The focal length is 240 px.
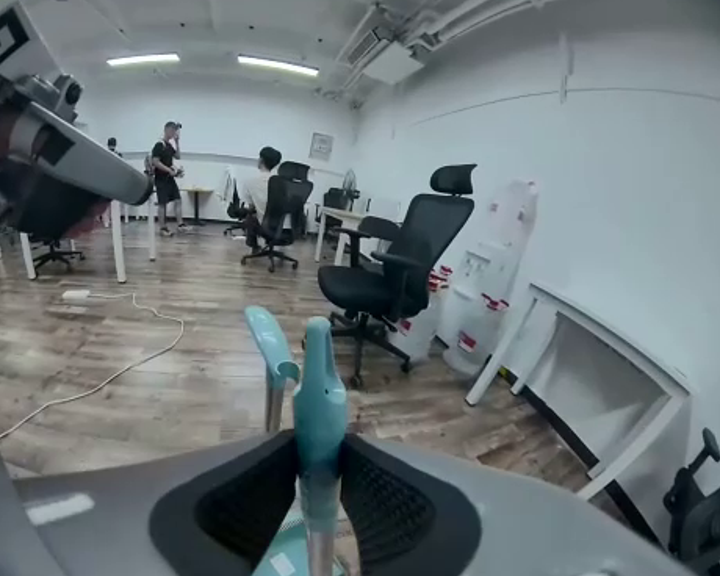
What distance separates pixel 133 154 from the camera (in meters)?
3.238

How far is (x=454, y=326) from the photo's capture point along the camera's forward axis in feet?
5.743

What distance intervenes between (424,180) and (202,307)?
261.8cm

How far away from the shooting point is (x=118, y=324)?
96.3 cm

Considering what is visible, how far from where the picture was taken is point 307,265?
296.7 cm

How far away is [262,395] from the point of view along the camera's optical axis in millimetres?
909

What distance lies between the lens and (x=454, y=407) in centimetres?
117.5

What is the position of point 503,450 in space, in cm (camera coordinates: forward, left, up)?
(94.6, -74.3, -76.1)

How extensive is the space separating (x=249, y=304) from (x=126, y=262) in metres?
1.631

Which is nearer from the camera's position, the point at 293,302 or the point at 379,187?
the point at 293,302

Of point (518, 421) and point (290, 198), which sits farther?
point (290, 198)

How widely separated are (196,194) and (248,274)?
3.354 metres

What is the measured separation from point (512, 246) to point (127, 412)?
7.654ft

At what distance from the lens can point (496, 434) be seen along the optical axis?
3.412 ft

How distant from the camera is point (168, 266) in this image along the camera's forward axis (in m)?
1.906

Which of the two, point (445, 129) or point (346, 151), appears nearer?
point (445, 129)

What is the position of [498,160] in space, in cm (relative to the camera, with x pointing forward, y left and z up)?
(179.8, -116.1, 106.5)

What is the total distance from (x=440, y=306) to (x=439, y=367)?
0.418 metres

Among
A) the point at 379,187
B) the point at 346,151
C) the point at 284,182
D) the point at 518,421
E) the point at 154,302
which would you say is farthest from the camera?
the point at 346,151

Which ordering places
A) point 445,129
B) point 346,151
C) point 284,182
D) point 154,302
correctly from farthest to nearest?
1. point 346,151
2. point 445,129
3. point 284,182
4. point 154,302

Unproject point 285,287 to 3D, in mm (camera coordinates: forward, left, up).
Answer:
(2118, 684, 17)

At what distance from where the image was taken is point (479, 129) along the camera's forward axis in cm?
196.0

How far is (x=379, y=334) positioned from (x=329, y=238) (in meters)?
3.594
